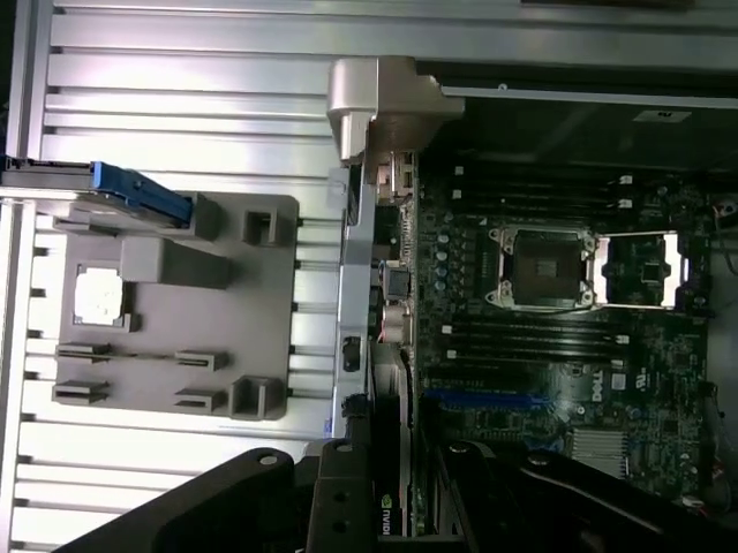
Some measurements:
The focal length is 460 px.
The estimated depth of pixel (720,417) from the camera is 395 mm.
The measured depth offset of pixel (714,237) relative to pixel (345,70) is 141 mm.
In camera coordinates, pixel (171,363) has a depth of 405 mm.
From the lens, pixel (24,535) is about 428 mm away.
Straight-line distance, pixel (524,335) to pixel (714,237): 193 mm.
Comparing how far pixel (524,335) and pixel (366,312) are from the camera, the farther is pixel (524,335).
